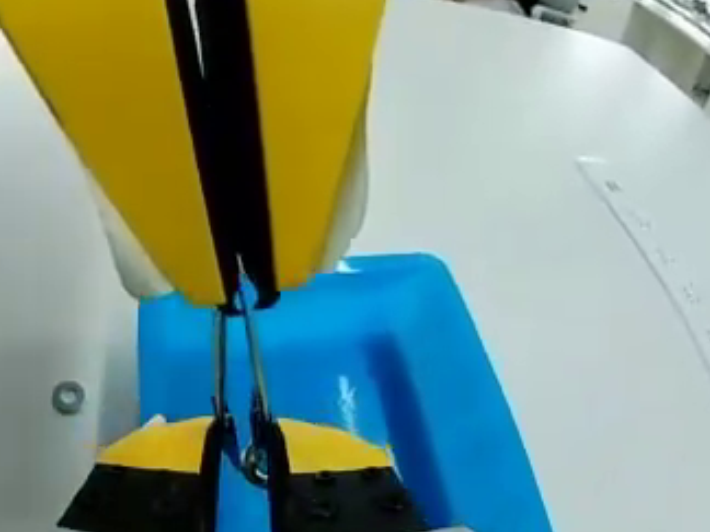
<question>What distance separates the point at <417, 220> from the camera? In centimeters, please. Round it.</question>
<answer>29 cm</answer>
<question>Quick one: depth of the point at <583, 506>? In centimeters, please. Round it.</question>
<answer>18 cm</answer>
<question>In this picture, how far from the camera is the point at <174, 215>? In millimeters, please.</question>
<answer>46 mm</answer>
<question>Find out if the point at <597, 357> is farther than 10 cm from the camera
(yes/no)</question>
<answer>yes</answer>
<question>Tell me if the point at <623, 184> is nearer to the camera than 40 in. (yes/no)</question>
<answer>yes</answer>
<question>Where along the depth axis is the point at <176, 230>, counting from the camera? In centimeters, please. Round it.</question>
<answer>5 cm</answer>
